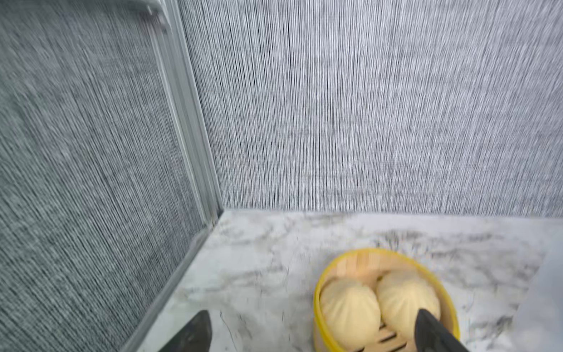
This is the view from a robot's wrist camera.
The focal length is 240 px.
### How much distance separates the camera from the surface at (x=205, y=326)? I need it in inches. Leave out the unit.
3.5

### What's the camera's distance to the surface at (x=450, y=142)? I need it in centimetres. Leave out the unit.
46.0

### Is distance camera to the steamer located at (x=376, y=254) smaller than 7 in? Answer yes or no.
no

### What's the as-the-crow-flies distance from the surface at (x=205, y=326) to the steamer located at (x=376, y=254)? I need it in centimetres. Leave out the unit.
28.7

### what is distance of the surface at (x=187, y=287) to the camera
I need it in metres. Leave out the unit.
0.379

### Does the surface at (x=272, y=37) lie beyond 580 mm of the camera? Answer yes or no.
no

